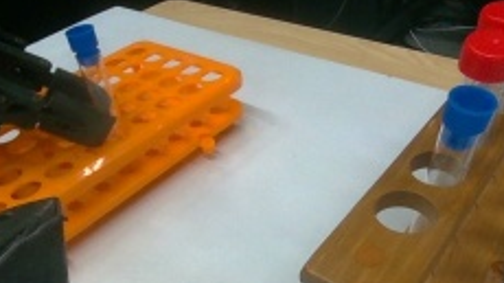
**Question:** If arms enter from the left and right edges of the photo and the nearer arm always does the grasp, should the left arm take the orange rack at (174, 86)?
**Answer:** yes

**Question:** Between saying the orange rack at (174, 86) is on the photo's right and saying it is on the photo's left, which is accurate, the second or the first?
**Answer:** the second

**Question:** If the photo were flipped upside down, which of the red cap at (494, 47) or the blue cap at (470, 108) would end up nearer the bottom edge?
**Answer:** the red cap

